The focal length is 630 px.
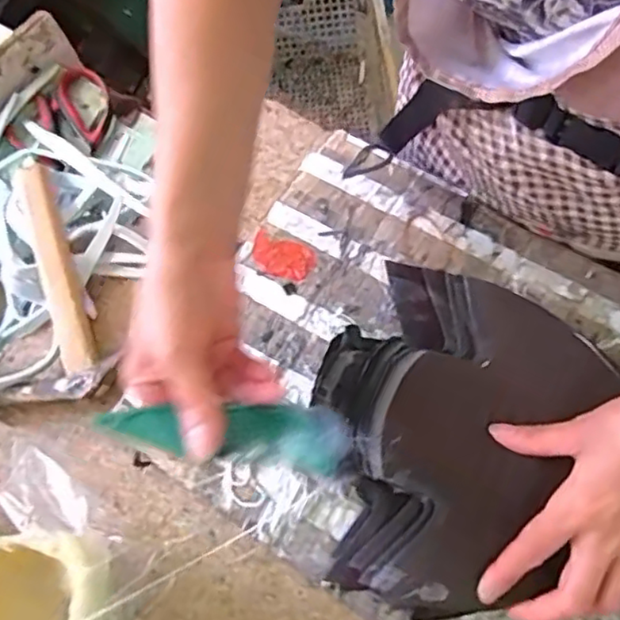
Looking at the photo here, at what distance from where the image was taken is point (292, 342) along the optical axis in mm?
467

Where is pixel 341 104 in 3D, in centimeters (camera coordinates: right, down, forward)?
(6.0, -38.4, 114.7)

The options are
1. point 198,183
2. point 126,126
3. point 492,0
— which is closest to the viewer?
point 492,0

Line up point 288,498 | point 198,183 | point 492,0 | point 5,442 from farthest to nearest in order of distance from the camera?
point 5,442, point 288,498, point 198,183, point 492,0

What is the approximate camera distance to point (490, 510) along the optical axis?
14.74 inches

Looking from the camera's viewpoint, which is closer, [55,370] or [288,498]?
[288,498]

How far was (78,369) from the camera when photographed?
47.0 cm

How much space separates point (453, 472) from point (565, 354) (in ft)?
0.34

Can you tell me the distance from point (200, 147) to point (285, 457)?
0.588 feet

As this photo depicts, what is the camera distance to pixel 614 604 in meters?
0.33

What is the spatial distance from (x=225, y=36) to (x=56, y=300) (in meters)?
0.24

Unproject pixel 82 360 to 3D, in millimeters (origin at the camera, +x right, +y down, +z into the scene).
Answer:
(-162, 35, 472)

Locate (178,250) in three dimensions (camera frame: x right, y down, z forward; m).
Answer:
(-0.069, -0.033, 0.345)

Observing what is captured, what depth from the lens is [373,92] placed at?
1.14 meters

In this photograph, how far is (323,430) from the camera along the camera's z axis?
1.076ft

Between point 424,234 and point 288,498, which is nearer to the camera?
point 288,498

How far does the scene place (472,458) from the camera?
0.39 metres

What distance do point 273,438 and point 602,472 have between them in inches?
6.74

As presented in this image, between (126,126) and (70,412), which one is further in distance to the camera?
(126,126)

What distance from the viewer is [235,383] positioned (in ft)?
1.20

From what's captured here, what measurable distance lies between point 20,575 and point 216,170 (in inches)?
11.27

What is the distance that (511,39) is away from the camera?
1.069 feet

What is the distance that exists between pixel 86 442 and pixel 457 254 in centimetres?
30.3
